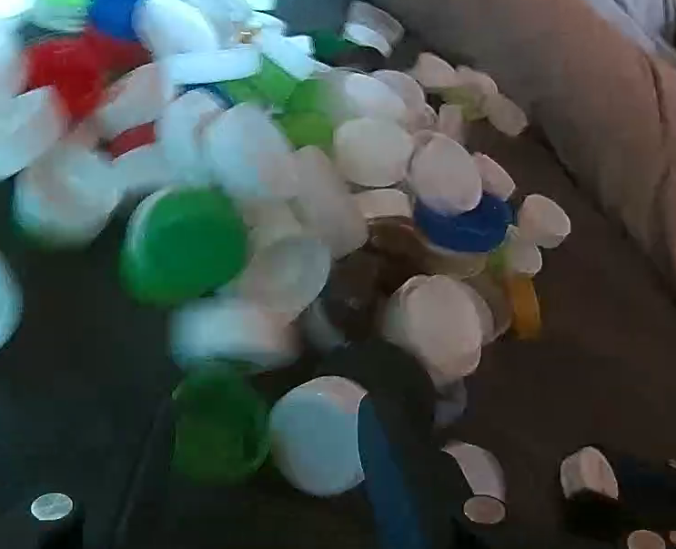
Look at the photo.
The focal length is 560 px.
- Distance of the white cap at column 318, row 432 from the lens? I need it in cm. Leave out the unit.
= 13.8
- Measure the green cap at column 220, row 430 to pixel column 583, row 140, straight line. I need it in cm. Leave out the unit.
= 33.9
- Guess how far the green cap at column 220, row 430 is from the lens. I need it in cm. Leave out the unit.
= 13.3
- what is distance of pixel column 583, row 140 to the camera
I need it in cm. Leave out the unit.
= 36.7
